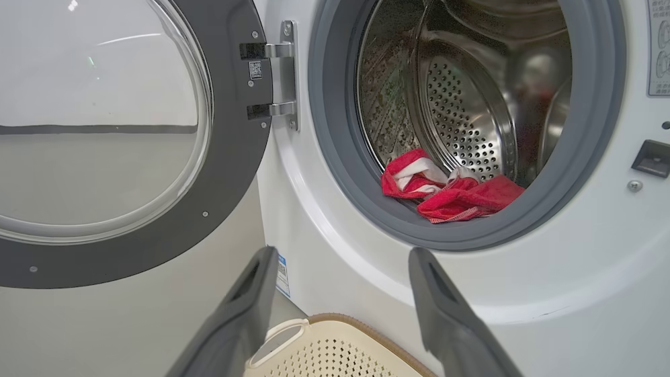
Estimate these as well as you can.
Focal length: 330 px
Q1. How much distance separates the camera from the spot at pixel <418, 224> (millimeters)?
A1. 425

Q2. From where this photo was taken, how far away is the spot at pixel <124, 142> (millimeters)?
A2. 409

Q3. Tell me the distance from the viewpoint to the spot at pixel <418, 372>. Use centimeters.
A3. 43.0

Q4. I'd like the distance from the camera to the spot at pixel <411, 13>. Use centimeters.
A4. 68.4

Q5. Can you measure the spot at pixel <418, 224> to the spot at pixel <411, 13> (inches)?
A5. 18.3

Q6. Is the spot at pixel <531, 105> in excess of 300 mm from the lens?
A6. yes

